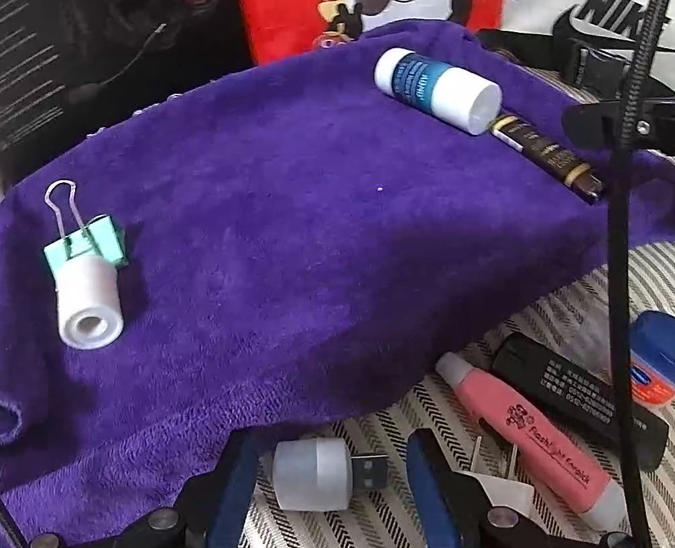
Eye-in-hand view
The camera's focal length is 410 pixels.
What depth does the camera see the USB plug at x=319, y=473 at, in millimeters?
~108 mm
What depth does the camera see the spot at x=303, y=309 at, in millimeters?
~161 mm
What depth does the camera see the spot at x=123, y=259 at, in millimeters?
~185 mm
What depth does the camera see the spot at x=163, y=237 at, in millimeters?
~196 mm
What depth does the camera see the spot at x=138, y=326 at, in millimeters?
~164 mm
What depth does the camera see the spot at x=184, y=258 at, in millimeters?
~185 mm
